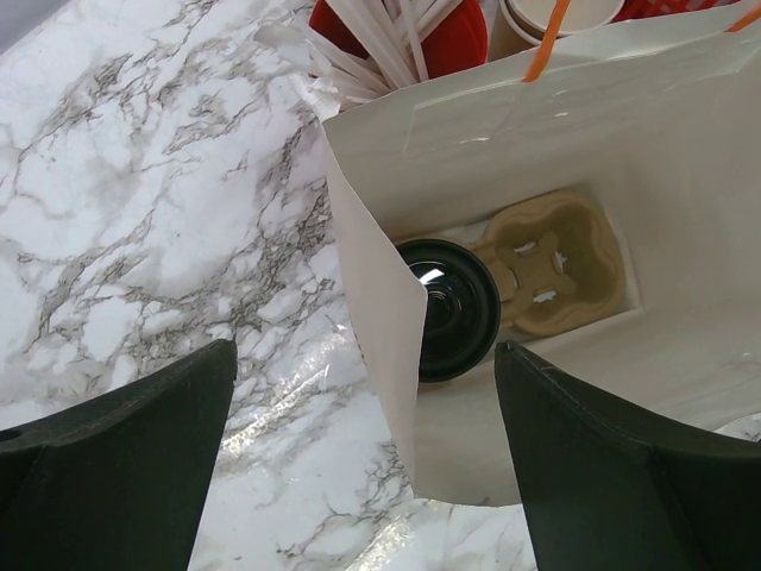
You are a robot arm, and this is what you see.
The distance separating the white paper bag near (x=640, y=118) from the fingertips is seven inches.
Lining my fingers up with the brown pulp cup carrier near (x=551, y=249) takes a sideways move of six inches right.
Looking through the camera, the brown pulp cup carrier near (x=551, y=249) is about fifteen inches away.
